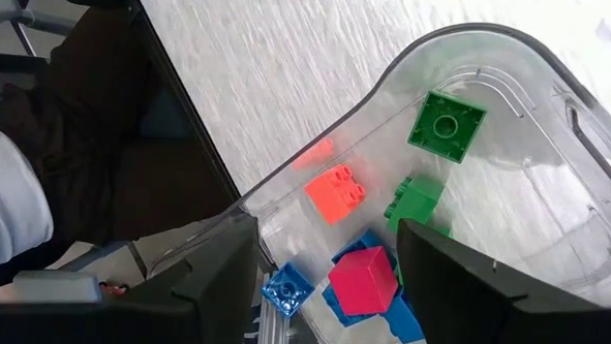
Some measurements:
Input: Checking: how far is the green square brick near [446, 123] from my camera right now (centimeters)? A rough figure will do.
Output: 19 centimeters.
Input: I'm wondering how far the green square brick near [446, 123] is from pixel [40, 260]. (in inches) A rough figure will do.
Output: 38 inches.
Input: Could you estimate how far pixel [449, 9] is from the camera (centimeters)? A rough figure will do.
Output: 20 centimeters.
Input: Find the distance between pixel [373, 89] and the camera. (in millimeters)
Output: 228 millimeters.
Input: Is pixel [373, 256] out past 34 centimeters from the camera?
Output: No.
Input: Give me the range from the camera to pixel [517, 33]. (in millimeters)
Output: 184 millimeters.
